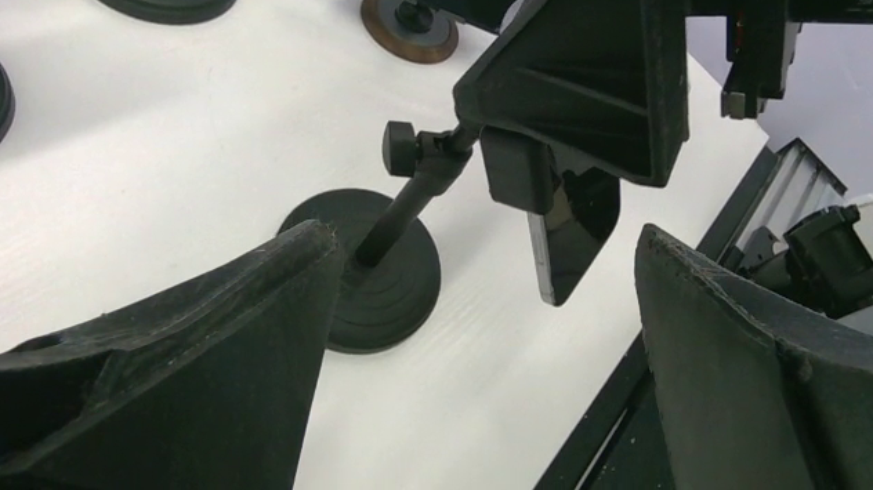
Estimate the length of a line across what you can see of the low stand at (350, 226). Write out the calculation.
Actual size ≈ 9.9 cm
Edges: (293, 212), (435, 248)
Apparent size = √((435 − 293)² + (248 − 212)²) = 146 px
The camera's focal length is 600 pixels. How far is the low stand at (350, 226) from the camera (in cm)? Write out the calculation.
Depth = focal length × actual size ÷ apparent size = 600 × 9.9 ÷ 146 = 40.7 cm
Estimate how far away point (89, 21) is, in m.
0.400
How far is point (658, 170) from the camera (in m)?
0.164
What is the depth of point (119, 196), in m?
0.351
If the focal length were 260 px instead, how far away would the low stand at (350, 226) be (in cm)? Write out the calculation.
Depth = focal length × actual size ÷ apparent size = 260 × 9.9 ÷ 146 = 17.6 cm
